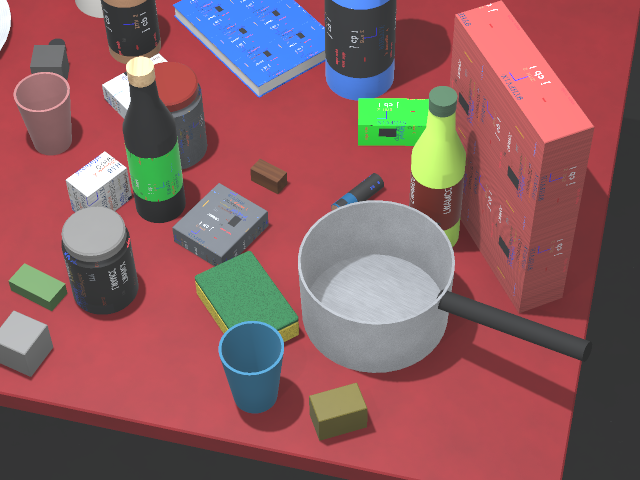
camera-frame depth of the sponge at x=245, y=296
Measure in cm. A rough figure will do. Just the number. 166
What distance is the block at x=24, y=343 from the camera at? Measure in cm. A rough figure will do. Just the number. 161
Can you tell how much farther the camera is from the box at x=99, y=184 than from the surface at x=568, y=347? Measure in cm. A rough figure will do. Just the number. 23
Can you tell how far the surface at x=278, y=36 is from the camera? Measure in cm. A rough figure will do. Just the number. 194
